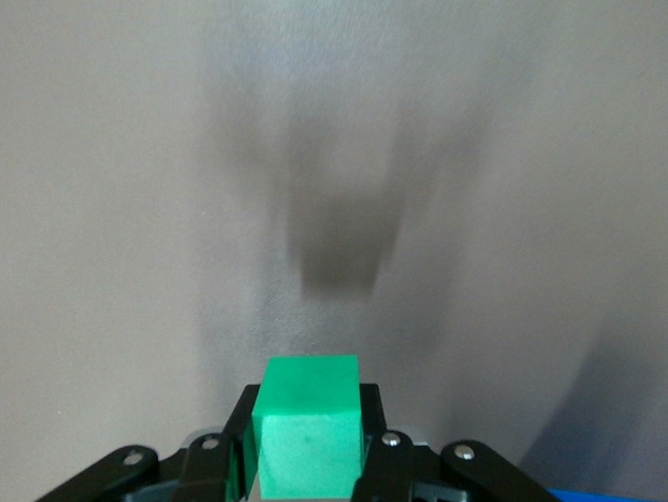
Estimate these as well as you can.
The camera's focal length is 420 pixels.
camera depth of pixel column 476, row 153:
19.4 centimeters
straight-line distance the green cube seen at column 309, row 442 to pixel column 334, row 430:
0.9 centimeters
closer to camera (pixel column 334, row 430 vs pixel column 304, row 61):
Pixel column 334, row 430
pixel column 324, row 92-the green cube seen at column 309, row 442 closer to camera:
The green cube seen at column 309, row 442
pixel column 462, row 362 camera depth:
23.2 centimeters
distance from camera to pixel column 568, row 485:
26.4 centimeters
